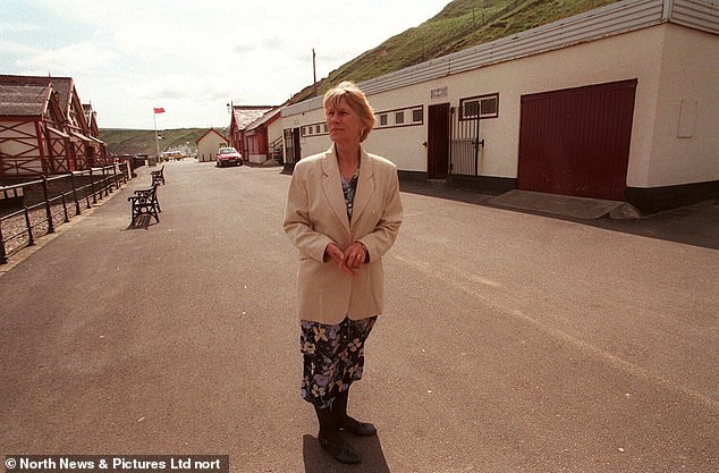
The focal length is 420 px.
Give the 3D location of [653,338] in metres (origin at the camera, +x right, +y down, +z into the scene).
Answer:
(2.50, 0.87, 3.55)

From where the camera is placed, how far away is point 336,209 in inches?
86.4

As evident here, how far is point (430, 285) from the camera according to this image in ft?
16.5

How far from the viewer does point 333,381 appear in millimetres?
2428

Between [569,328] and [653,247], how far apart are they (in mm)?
3599

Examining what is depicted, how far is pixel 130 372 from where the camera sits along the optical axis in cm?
326

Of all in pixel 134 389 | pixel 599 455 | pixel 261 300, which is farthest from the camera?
pixel 261 300

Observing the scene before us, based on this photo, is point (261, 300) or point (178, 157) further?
point (178, 157)

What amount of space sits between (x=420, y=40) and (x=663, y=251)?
235ft

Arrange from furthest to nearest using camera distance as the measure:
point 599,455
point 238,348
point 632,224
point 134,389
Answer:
point 632,224, point 238,348, point 134,389, point 599,455

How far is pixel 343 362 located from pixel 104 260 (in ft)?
18.9

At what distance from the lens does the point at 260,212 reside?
1077cm

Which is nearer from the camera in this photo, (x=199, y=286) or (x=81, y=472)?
(x=81, y=472)

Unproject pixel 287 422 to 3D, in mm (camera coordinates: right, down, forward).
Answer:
(-454, 1174, 2637)

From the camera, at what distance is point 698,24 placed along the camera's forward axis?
823cm

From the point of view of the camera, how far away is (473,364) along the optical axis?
10.6 feet

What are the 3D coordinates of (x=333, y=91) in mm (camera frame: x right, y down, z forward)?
(-137, -781, 2248)

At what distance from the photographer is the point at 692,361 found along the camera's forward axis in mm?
3178

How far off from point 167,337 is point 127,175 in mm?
25565

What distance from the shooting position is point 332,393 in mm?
2463

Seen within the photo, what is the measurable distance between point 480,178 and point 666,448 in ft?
36.2

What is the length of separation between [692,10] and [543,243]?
19.3 feet

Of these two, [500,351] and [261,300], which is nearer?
[500,351]
